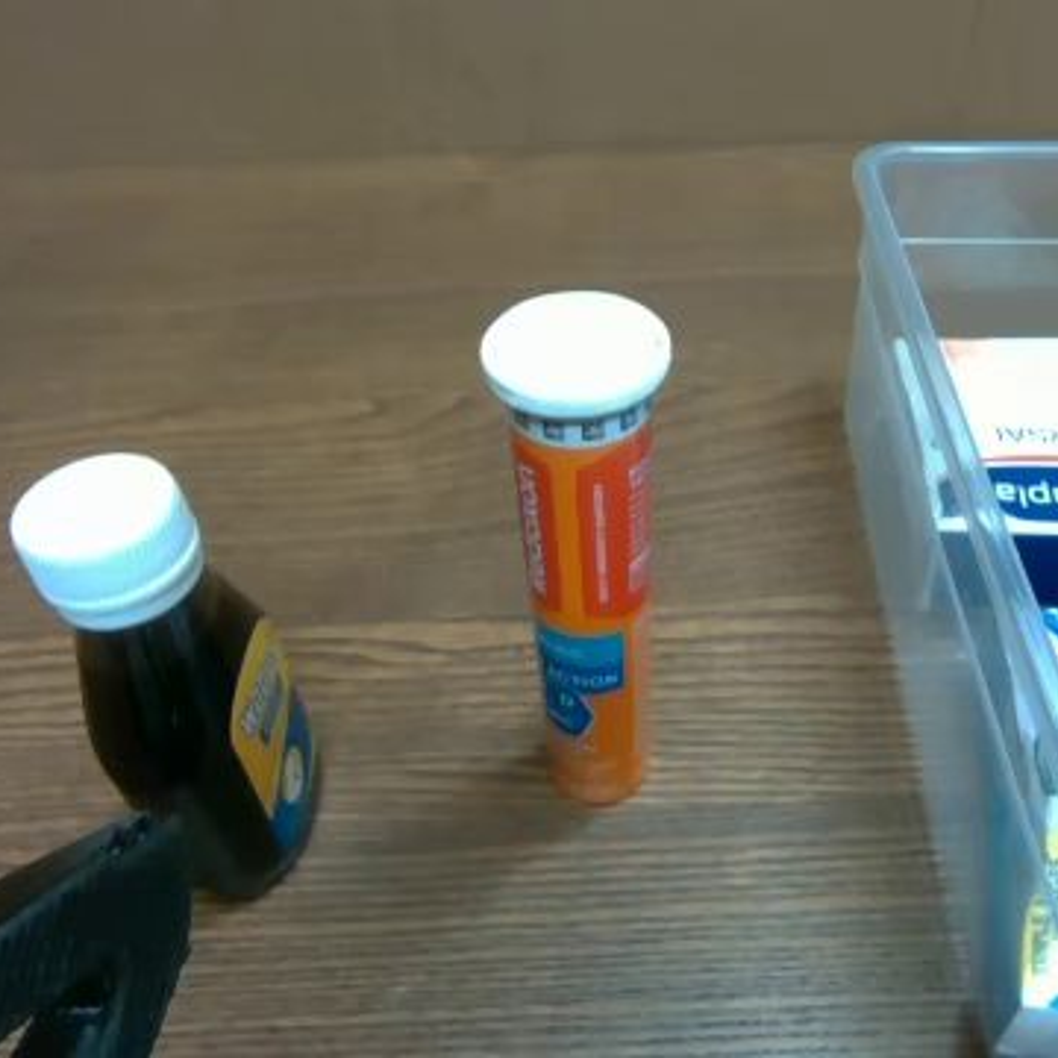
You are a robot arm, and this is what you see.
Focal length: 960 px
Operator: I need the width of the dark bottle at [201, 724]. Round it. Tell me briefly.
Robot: Just about 4 cm.
